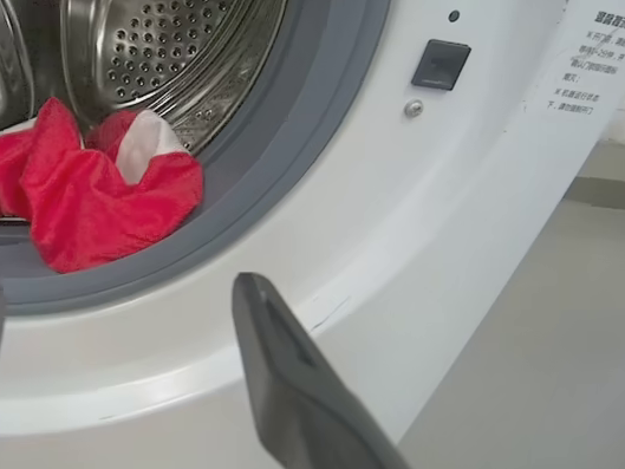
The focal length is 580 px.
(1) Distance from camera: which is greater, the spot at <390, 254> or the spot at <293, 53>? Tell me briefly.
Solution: The spot at <390, 254>, it's more distant.
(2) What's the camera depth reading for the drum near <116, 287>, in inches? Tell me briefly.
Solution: 11.4 inches or so.
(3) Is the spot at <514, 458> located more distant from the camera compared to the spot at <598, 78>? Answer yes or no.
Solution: Yes.
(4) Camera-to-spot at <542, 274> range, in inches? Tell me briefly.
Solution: Maybe 47.3 inches.
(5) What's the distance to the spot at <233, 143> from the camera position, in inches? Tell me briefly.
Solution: I'd say 11.6 inches.
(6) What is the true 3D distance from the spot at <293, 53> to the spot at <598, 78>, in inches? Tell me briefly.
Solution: Around 5.4 inches.
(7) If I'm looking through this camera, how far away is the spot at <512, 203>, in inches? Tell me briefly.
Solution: 13.1 inches from the camera.
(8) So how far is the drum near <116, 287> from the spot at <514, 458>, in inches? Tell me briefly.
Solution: Roughly 24.9 inches in a straight line.
